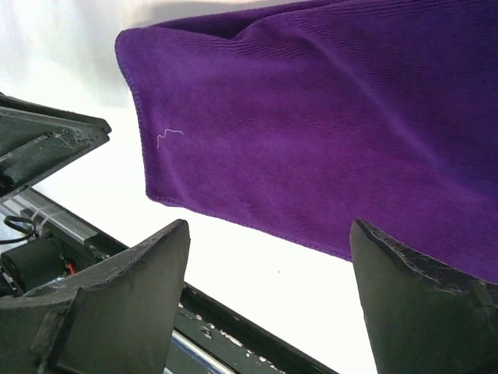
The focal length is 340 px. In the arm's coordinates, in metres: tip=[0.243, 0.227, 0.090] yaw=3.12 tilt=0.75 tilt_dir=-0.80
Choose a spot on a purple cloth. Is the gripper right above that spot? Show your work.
Purple cloth: at (361, 117)
Going straight down, the gripper lands at: (338, 175)
Gap right in the picture ≈ 0.010 m
Gap up in the picture ≈ 0.036 m
Picture right, in the arm's axes = (cos(yaw), sin(yaw)) = (cos(3.12), sin(3.12)) = (-1.000, 0.022)
Picture up, in the arm's axes = (-sin(yaw), cos(yaw)) = (-0.022, -1.000)
Move = gap right × picture right + gap up × picture up = 0.010 × (-1.000, 0.022) + 0.036 × (-0.022, -1.000) = (-0.011, -0.036) m
Goal = tip + move = (0.243, 0.227) + (-0.011, -0.036) = (0.232, 0.191) m
Distance to move = √((-0.011)² + (-0.036)²) = 0.038 m
Lined up (within 0.02 m)? 0.038 ≥ 0.02, so no
